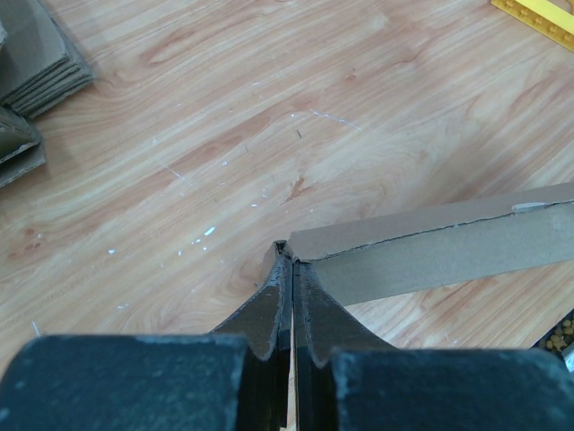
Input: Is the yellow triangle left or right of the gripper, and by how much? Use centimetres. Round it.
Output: right 25 cm
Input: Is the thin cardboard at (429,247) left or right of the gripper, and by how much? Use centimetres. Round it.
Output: right 5 cm
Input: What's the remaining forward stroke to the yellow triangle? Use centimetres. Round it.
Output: about 28 cm
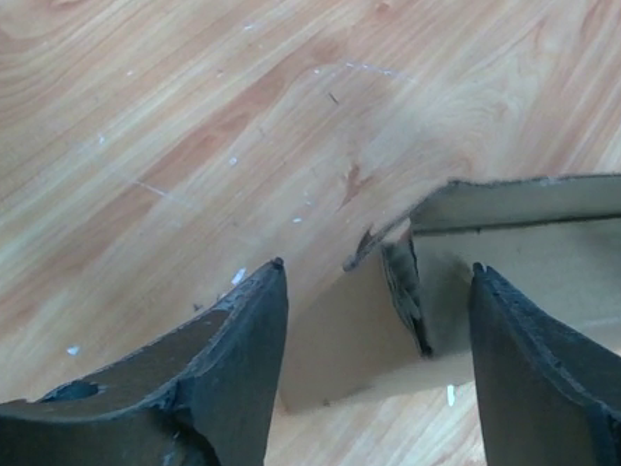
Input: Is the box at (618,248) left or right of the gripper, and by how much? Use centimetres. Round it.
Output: right 7 cm
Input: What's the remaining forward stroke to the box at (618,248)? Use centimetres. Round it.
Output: about 2 cm
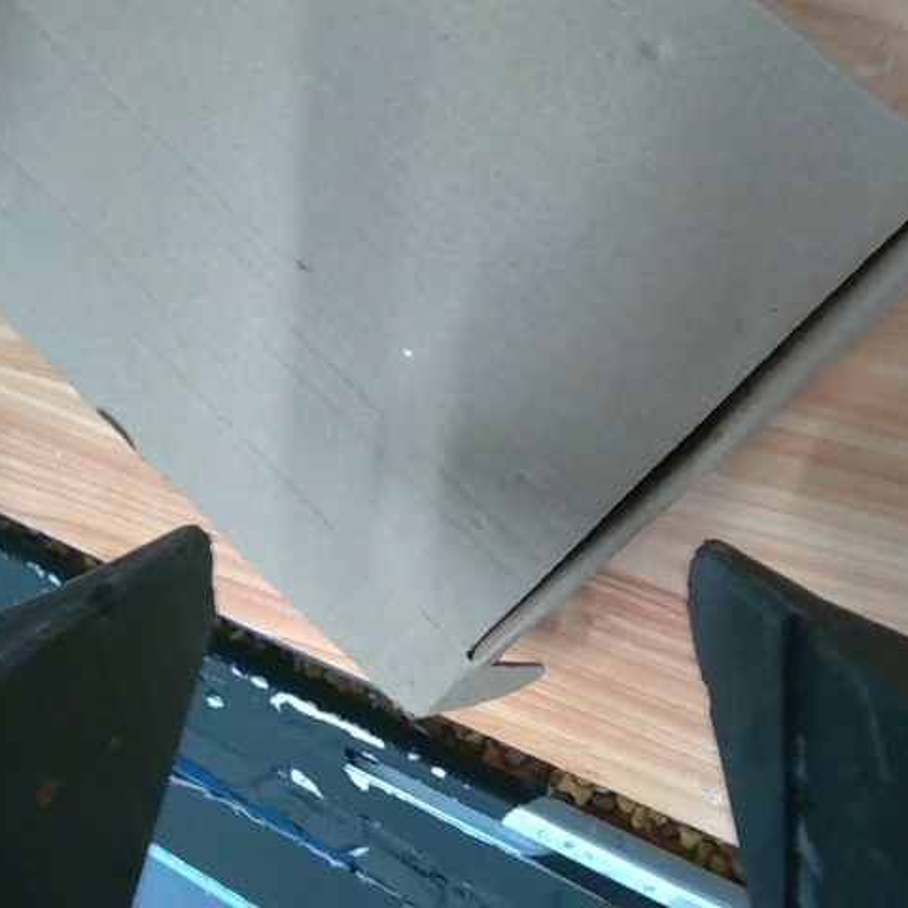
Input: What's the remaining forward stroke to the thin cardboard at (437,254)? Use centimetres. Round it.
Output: about 4 cm
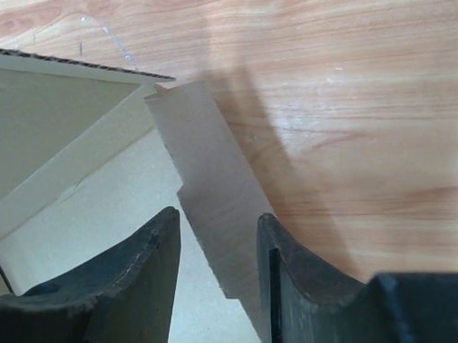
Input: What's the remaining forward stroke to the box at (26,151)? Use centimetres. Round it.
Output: about 3 cm
